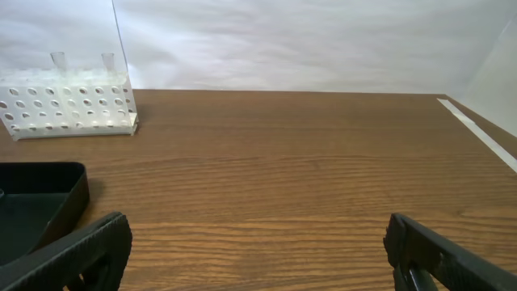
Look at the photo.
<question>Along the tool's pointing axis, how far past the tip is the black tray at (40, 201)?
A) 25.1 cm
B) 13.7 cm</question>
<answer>B</answer>
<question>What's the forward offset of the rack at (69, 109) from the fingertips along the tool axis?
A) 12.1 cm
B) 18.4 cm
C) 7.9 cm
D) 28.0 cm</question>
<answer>D</answer>
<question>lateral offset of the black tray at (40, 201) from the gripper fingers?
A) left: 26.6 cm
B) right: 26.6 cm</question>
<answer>A</answer>
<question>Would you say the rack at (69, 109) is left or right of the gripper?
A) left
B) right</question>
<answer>A</answer>
